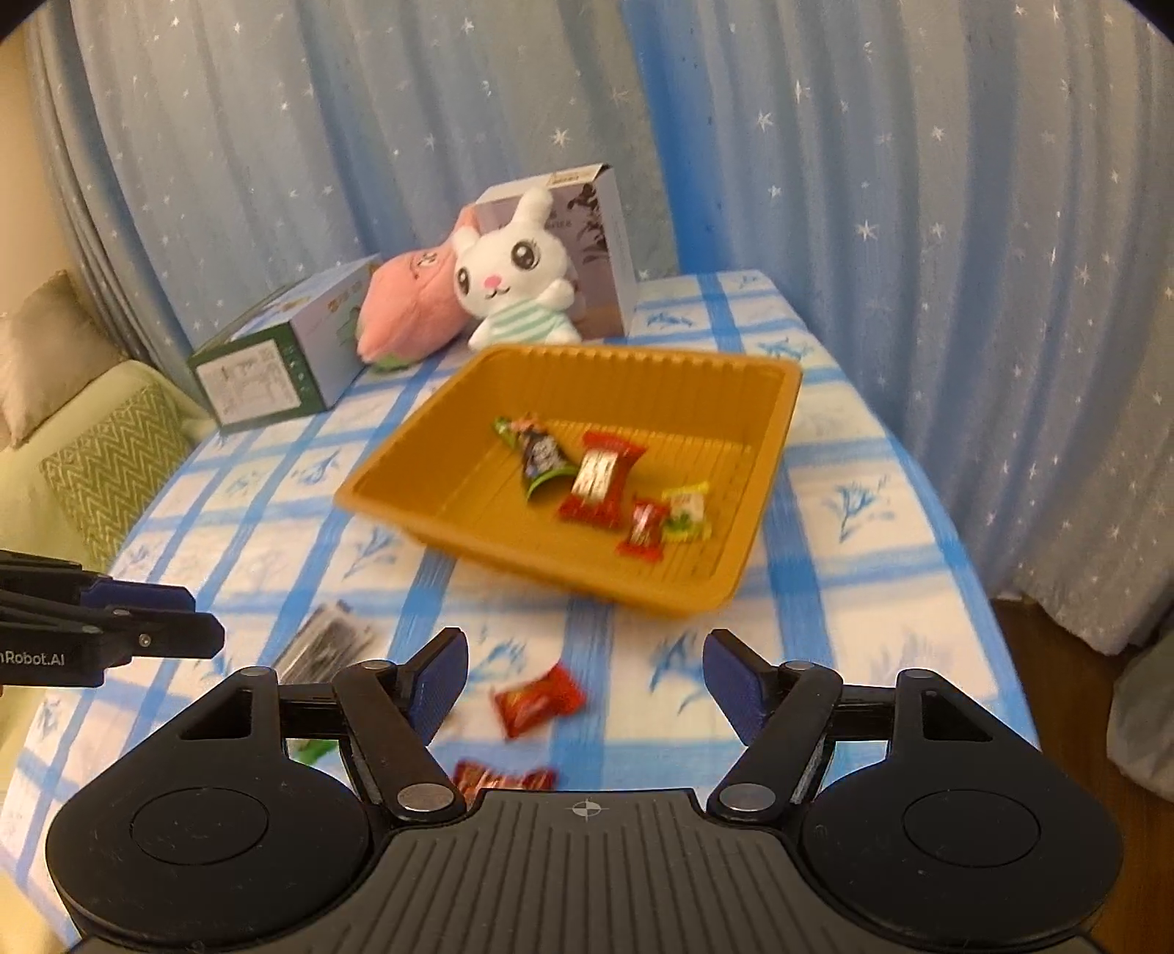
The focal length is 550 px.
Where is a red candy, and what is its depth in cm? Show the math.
Location: (523, 707)
Endpoints: (500, 719), (575, 683)
Apparent span = √((575 - 500)² + (719 - 683)²) = 83 px
Real span ≈ 4.3 cm
Distance = focal length × real span / apparent span = 550 × 4.3 / 83 = 28.5 cm
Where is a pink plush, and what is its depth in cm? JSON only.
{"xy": [413, 312], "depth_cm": 58.8}
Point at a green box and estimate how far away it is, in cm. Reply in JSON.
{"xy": [287, 359], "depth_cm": 56.7}
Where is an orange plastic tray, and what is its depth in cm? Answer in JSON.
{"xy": [711, 415], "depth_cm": 39.9}
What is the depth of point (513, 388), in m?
0.471
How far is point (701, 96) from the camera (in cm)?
56.5
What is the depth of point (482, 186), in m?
0.747
